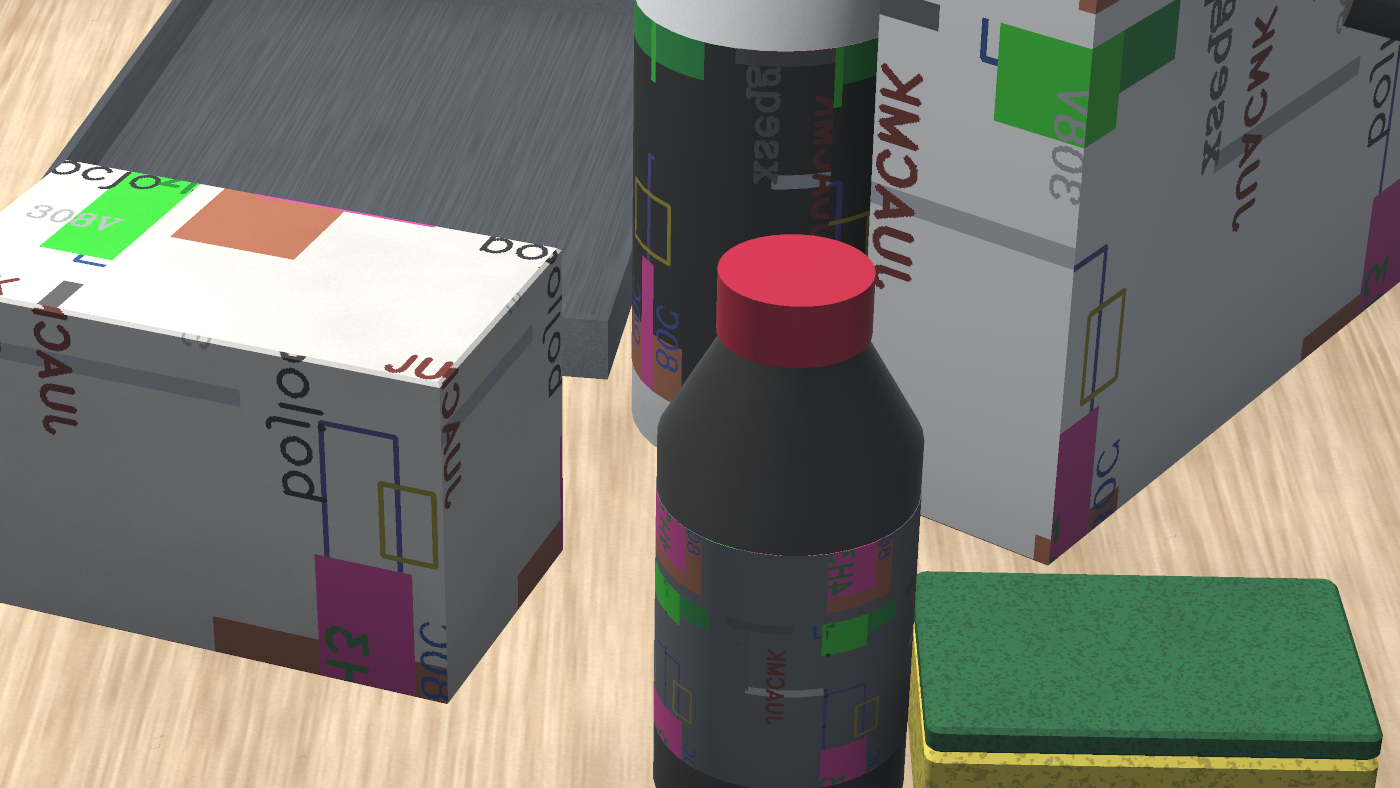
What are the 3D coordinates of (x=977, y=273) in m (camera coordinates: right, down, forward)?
(0.062, -0.027, 0.703)

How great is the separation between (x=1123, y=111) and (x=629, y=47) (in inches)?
12.54

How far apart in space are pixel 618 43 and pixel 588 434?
236 millimetres

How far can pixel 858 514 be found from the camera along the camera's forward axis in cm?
59.6

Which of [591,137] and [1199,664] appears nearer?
[1199,664]

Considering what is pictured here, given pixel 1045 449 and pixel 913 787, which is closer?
pixel 913 787

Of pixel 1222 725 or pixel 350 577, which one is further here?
pixel 350 577

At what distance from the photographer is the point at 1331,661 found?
634mm

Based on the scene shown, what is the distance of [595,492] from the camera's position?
2.461 feet

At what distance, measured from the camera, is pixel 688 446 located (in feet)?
1.969

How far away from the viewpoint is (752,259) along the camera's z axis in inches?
23.59

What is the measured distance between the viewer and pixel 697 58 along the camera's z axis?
2.328 ft

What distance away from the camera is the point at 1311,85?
2.495 feet

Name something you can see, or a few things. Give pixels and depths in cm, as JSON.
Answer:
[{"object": "bottle", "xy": [786, 535], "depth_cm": 59.4}, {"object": "box", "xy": [276, 425], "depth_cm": 65.3}]

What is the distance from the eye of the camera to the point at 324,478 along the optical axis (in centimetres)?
65.5

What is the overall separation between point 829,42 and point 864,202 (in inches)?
1.73

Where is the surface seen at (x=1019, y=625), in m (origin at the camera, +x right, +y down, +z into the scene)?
(0.065, 0.047, 0.644)

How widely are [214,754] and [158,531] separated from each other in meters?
0.053
